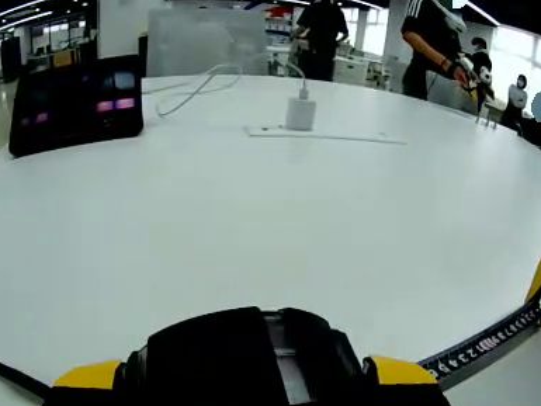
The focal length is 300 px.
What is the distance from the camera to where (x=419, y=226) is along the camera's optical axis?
29.0 cm

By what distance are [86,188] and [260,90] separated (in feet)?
1.931

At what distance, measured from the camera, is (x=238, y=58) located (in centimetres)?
101.0

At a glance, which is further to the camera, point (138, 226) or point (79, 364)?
point (138, 226)

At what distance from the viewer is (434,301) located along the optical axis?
0.205m

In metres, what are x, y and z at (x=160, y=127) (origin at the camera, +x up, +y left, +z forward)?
(0.127, 0.178, 0.454)

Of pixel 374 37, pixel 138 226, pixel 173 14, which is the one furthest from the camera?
pixel 374 37

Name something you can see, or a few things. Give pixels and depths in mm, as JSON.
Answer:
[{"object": "black tape measure case", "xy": [249, 398], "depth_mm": 65}]

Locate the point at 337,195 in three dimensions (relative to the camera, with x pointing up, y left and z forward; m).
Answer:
(0.008, -0.074, 0.320)

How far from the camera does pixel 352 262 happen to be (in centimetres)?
23.5

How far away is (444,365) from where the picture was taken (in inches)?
5.33

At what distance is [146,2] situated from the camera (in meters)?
3.455

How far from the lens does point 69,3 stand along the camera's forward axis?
3.416 meters

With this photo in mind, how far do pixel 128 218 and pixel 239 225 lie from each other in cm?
10.1

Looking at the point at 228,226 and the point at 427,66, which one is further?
the point at 427,66

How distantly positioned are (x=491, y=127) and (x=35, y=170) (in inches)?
64.08

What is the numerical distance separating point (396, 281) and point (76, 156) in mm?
411

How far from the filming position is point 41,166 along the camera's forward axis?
31.8 centimetres
